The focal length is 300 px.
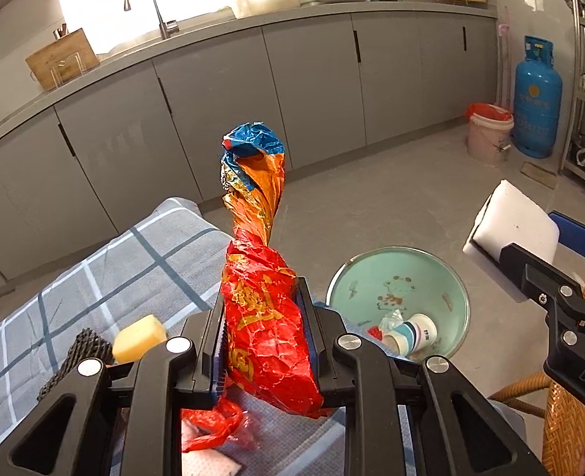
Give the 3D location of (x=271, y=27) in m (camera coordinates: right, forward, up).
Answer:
(-0.059, 0.894, 0.774)

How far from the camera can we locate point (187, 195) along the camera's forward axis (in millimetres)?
1193

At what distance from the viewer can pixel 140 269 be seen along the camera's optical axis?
1.231 feet

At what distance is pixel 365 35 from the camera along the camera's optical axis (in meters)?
1.029

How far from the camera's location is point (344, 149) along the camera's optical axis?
1.353 m

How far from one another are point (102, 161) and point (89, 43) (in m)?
0.675

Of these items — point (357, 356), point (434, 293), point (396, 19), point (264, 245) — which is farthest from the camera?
point (396, 19)

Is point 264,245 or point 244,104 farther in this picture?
point 244,104

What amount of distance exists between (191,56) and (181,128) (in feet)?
0.924

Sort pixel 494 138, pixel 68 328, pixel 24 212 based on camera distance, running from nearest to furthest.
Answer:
pixel 68 328 → pixel 24 212 → pixel 494 138

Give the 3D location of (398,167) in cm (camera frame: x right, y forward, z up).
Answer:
(51.8, 133.8, 33.1)

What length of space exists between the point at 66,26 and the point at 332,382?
5.736 feet

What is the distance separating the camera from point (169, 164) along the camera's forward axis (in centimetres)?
107.9

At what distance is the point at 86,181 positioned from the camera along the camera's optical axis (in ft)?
3.172

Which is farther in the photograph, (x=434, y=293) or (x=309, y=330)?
(x=434, y=293)

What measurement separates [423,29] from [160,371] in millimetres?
1621

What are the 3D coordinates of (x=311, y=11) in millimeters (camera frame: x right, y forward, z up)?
(101, 892, 858)

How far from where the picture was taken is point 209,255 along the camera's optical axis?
378 mm

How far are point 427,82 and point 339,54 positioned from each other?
0.567 meters

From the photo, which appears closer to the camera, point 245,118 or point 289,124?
point 245,118

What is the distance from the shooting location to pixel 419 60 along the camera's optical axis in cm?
118.9

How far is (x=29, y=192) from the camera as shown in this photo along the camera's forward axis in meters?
0.866

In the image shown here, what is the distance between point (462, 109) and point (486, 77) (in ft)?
1.091
